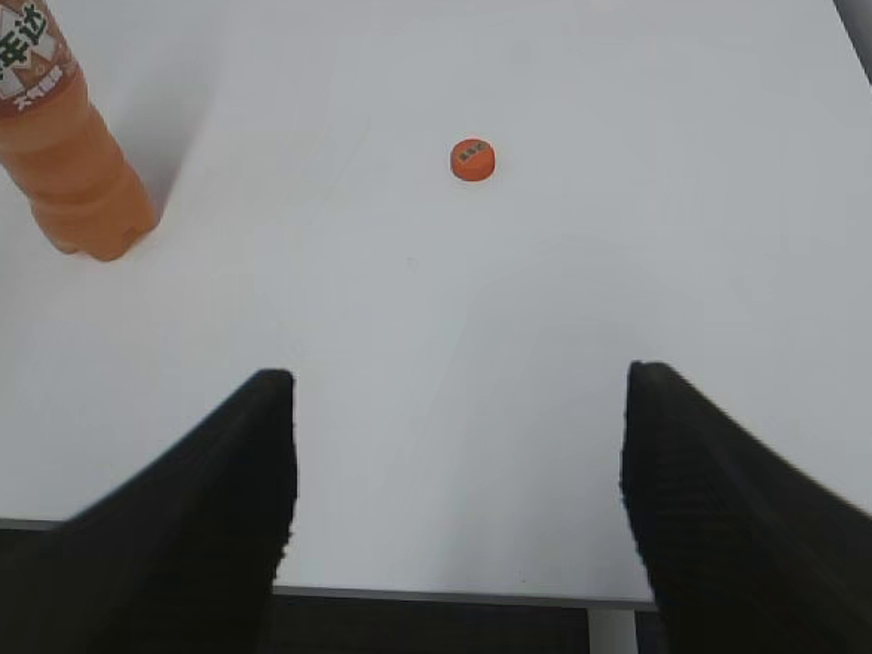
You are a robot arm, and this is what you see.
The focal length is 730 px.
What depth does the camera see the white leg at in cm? 33.9 centimeters.
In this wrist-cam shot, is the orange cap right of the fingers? Yes.
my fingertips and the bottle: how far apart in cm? 34.3 centimeters.
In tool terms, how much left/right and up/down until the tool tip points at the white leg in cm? Right 6.9 centimeters / down 21.6 centimeters.
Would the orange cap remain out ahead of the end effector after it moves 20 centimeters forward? Yes.
